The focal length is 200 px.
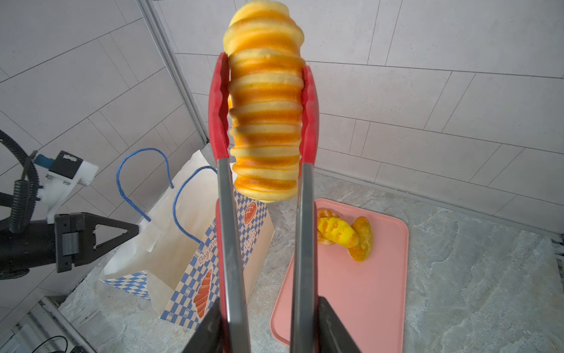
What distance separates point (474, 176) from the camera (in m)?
0.556

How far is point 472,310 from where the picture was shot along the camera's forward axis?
0.447 m

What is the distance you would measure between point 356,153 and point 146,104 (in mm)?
725

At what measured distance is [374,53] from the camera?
476 millimetres

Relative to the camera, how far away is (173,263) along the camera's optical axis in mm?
431

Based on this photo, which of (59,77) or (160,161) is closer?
(59,77)

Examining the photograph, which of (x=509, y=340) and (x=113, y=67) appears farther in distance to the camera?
(x=113, y=67)

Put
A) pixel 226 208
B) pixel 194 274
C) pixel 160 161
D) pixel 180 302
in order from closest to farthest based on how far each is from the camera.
pixel 226 208, pixel 180 302, pixel 194 274, pixel 160 161

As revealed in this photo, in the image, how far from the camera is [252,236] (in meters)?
0.456

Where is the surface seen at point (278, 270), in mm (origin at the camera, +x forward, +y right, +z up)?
(533, -10, -237)

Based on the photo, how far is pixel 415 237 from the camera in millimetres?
559

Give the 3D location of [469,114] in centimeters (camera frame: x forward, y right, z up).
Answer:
(47.5, 39.9, 12.2)

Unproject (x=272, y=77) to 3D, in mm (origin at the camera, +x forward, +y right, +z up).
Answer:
(116, -6, 50)

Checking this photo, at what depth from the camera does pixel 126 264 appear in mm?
321

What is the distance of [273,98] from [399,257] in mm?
559

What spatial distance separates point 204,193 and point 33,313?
607 mm

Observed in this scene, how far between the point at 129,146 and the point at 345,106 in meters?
0.701

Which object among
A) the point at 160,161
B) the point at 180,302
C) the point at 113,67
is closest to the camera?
the point at 180,302

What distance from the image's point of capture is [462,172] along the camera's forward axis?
1.846 feet

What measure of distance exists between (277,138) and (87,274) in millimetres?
871

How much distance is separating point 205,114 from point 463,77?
809mm

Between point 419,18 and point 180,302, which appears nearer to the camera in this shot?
point 180,302

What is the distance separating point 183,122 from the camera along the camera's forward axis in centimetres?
84.4
